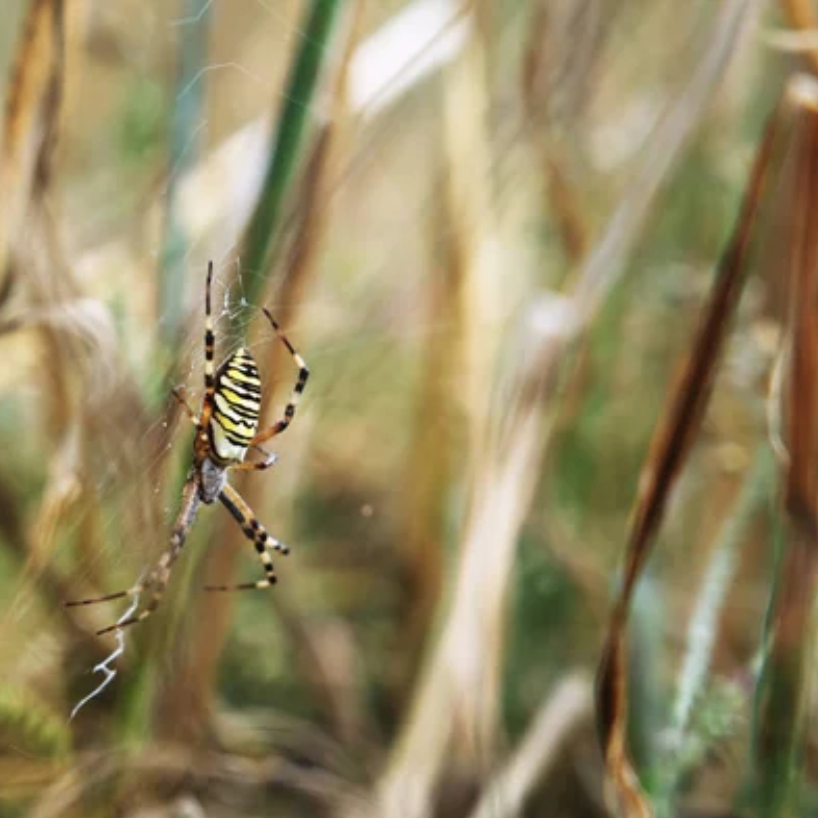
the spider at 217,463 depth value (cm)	21.0
